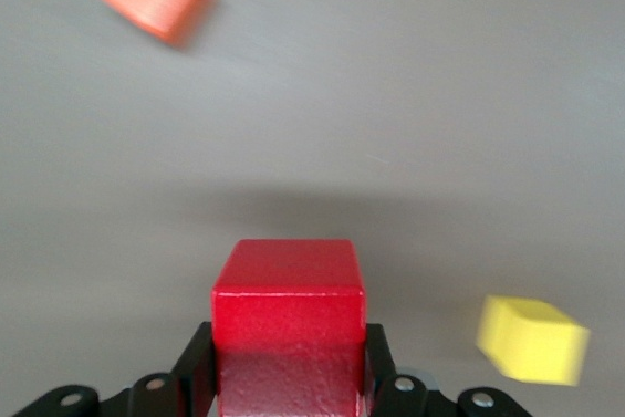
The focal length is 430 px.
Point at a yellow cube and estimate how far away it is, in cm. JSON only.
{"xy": [533, 342], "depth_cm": 32.6}
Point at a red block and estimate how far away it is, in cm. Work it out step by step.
Location: (288, 298)
Endpoints: (214, 330), (365, 330)
Apparent size = 365 - 214 = 151 px
Real size ~ 4.9 cm
Depth = focal length * real size / apparent size = 430 * 4.9 / 151 = 14.0 cm
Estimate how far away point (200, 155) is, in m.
0.330
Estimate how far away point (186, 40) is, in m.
0.316
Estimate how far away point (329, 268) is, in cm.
15.5
